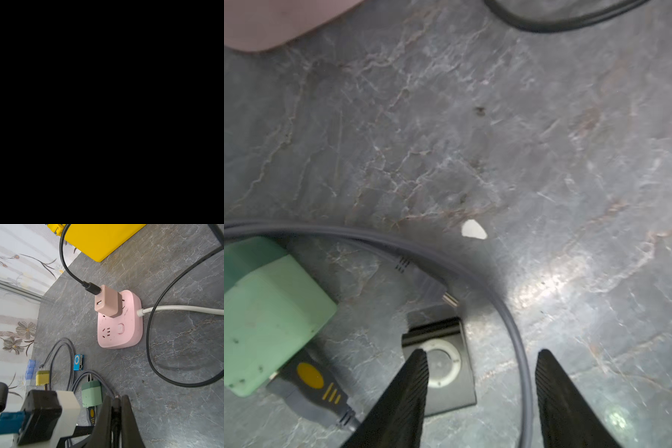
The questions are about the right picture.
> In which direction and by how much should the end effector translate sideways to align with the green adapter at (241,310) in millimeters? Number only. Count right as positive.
-85
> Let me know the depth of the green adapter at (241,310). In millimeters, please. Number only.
89
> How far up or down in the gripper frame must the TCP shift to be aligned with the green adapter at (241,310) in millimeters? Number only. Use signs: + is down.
-21
